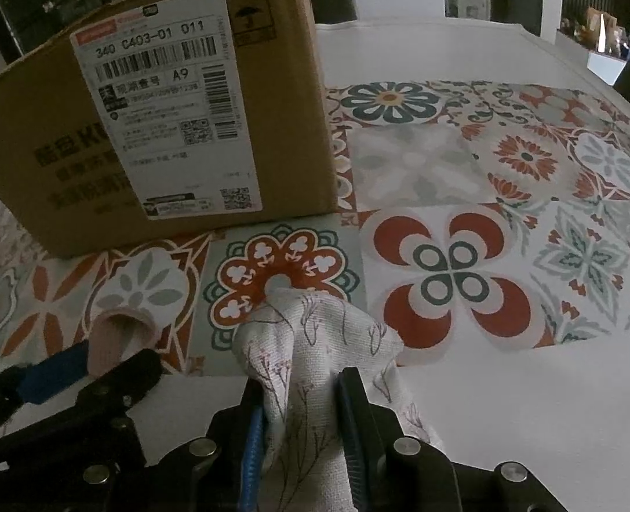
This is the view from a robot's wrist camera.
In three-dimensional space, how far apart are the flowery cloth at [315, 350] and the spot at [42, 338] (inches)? 8.2 inches
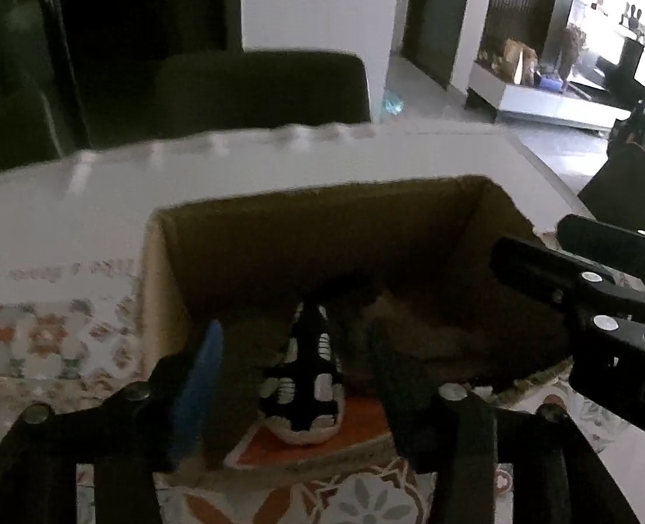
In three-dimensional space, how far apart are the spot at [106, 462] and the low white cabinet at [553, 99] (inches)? 114.0 inches
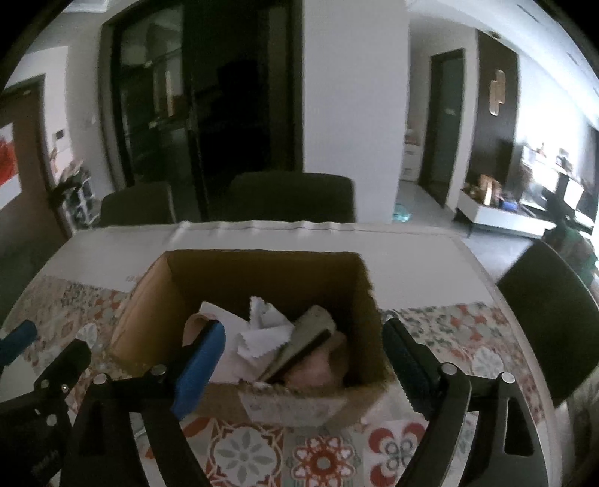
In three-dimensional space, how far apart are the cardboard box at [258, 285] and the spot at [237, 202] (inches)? 17.1 inches
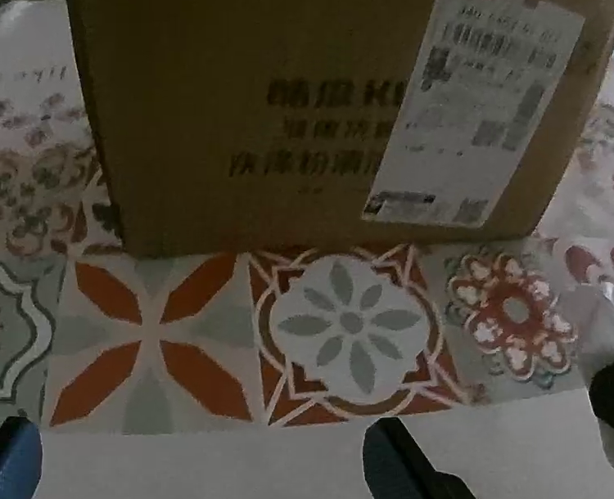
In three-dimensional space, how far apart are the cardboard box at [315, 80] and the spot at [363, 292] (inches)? 4.2 inches
